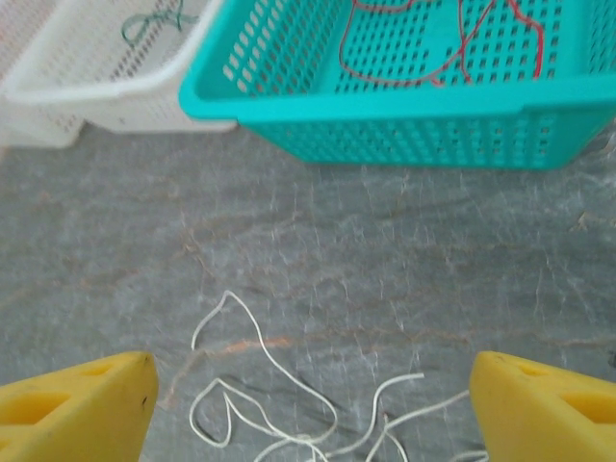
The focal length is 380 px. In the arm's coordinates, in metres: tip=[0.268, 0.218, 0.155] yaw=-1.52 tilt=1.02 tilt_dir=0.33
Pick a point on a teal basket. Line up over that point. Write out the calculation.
Teal basket: at (266, 71)
Going straight down, the gripper lands at: (419, 405)
Error right in the image: about -0.072 m
Error up in the image: about 0.231 m
Image right, in the arm's axes = (cos(yaw), sin(yaw)) = (cos(-1.52), sin(-1.52)) = (0.051, -0.999)
Image up, in the arm's axes = (-sin(yaw), cos(yaw)) = (0.999, 0.051)
Move = error right * image right + error up * image up = -0.072 * (0.051, -0.999) + 0.231 * (0.999, 0.051) = (0.227, 0.084) m
Goal = tip + move = (0.268, 0.218) + (0.227, 0.084) = (0.495, 0.302) m
Distance to move = sqrt(0.227^2 + 0.084^2) = 0.242 m
Lined up before the move (within 0.02 m)? 0.242 >= 0.02, so no
